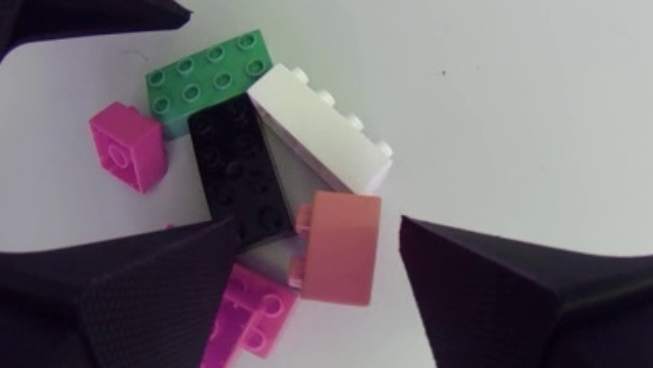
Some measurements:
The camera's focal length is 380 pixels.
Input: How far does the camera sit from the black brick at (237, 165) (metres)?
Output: 0.154 metres
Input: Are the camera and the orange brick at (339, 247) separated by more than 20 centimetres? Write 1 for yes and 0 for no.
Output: 0
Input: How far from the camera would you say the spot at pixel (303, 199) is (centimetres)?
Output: 16.9 centimetres
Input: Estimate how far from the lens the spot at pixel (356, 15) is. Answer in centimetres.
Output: 18.9 centimetres
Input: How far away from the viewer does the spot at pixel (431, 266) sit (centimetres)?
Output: 10.1 centimetres
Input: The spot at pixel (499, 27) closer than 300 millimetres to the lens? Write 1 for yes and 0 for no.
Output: 1
